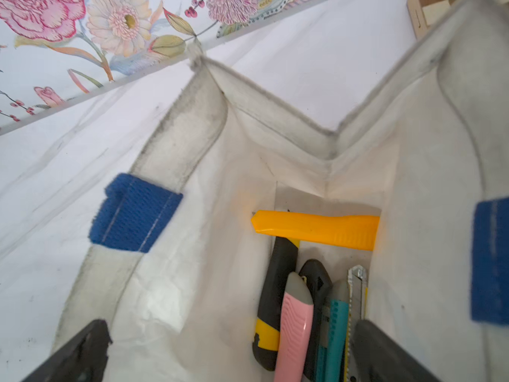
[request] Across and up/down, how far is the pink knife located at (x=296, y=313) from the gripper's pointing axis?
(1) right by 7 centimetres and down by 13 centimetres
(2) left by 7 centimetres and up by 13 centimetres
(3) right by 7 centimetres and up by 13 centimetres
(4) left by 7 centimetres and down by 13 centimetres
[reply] (1)
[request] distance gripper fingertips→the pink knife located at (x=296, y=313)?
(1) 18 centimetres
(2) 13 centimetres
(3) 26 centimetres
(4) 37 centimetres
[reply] (1)
